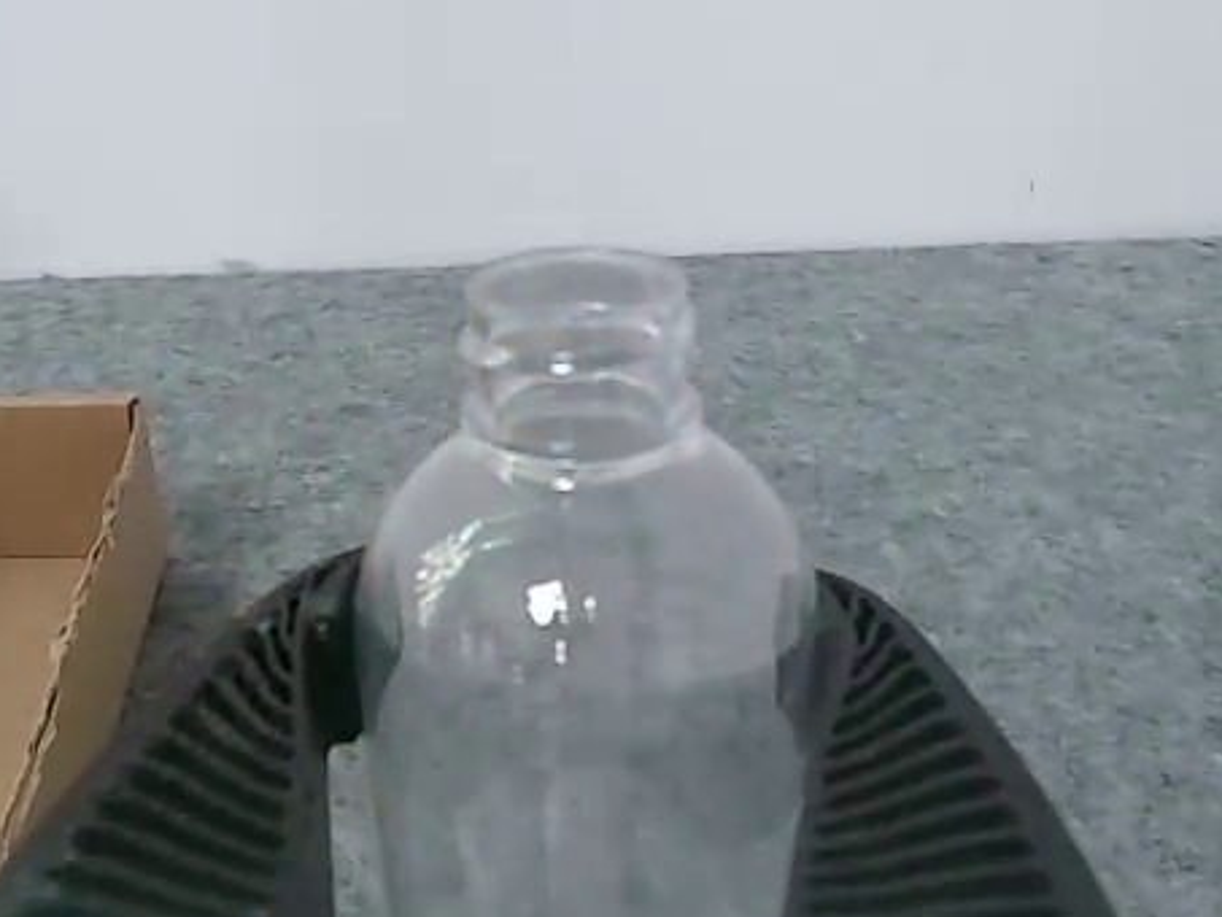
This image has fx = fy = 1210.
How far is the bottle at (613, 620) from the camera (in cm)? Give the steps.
Physical size: about 4.4 cm
Opposite edges: (357, 620), (813, 620)
Apparent size = 813 - 357 = 456 px
Depth = focal length * physical size / apparent size = 1210 * 4.4 / 456 = 11.7 cm
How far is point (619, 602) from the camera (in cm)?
11.2
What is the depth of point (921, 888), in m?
0.083
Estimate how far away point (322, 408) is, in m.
0.424
